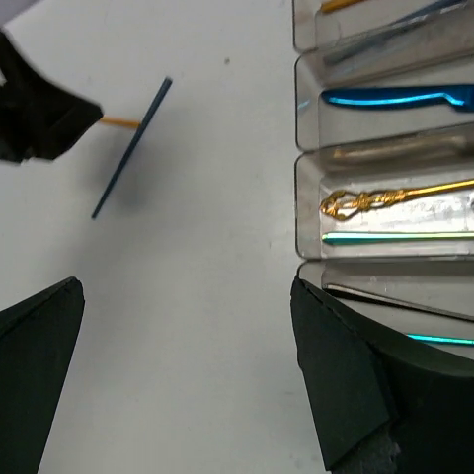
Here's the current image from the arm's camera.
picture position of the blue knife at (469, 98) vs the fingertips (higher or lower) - Higher.
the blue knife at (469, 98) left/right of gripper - Right.
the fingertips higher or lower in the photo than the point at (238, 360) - Higher.
